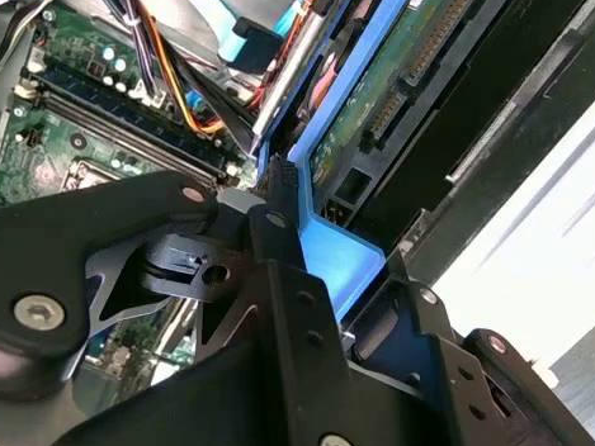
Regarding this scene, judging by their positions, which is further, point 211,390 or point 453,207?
point 453,207

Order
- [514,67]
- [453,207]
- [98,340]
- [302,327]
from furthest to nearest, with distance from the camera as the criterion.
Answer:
[98,340] → [453,207] → [514,67] → [302,327]

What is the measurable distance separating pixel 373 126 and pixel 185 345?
362mm

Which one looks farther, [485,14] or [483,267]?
[483,267]

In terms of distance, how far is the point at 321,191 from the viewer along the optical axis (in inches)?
5.83

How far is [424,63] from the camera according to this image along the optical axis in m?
0.132

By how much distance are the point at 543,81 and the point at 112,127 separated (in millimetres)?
271

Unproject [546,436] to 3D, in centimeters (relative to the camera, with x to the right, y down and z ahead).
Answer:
(4.8, 4.1, 9.5)

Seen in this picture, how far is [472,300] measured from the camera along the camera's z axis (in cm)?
44.9

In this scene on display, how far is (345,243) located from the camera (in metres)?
0.130

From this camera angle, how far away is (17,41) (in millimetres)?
329

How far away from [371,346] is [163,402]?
6.8 centimetres

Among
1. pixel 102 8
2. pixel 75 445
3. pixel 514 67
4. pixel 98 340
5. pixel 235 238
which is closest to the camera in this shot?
pixel 75 445

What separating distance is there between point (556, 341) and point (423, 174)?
0.409 metres

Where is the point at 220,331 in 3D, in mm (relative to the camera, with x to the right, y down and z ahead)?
(-16, 22, 102)

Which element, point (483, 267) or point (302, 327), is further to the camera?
point (483, 267)

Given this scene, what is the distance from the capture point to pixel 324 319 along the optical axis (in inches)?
3.37

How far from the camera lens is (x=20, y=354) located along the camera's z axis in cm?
5.9

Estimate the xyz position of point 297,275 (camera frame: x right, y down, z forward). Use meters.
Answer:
(0.000, 0.010, 0.093)

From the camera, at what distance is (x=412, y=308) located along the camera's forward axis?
0.376 ft

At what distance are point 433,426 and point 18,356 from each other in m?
0.063

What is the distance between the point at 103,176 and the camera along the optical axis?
372 millimetres

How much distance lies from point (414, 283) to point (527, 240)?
0.335 meters
